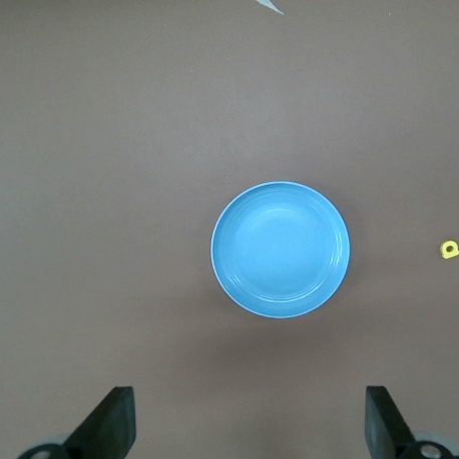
pointing line of jaws within 2 centimetres of the blue plate near <280, 240> -> no
